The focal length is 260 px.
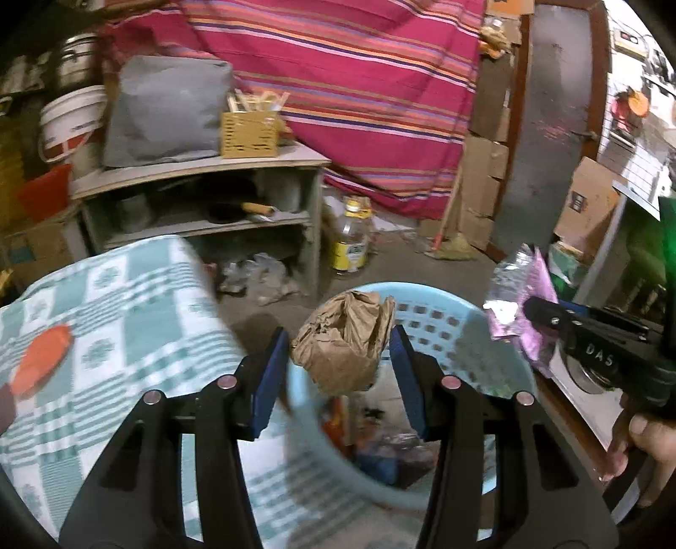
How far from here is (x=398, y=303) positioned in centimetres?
31.6

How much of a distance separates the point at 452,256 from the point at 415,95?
0.891 metres

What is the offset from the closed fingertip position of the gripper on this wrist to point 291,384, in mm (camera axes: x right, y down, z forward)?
(-35, 54, 54)

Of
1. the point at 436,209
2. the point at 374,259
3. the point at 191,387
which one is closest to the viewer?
the point at 191,387

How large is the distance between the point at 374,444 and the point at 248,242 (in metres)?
0.841

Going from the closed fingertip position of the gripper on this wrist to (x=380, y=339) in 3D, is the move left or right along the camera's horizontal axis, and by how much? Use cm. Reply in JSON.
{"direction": "right", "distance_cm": 2.0}

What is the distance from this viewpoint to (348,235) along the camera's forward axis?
1.066m

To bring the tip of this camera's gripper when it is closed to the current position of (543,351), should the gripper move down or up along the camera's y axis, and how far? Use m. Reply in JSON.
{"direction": "down", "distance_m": 0.027}

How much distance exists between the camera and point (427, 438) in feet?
0.203

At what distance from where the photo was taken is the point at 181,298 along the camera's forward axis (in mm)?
270

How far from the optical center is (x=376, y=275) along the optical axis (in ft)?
3.925

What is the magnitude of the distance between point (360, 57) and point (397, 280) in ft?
3.352

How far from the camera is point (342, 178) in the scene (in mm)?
1163

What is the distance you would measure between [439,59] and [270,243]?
1195mm

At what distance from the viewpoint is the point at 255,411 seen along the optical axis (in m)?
0.067

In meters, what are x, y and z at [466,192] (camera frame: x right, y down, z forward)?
(0.788, -0.471, 1.418)

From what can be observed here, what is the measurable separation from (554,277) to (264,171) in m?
1.116

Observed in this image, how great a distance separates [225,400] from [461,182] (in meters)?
1.615

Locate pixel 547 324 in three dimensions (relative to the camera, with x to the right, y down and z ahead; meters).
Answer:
(0.147, 0.039, 0.136)

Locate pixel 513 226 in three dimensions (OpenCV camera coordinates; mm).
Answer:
(1043, -250, 1282)

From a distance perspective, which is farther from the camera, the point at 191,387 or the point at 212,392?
the point at 191,387

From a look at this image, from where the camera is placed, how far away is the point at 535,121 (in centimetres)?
95.7

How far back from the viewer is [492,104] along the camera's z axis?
112.3 cm

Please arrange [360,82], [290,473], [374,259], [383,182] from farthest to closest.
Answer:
[374,259] > [383,182] > [360,82] > [290,473]

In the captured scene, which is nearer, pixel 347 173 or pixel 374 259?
pixel 347 173

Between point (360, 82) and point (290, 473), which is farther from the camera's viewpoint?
point (360, 82)

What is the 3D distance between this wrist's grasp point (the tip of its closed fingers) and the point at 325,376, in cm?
3.1
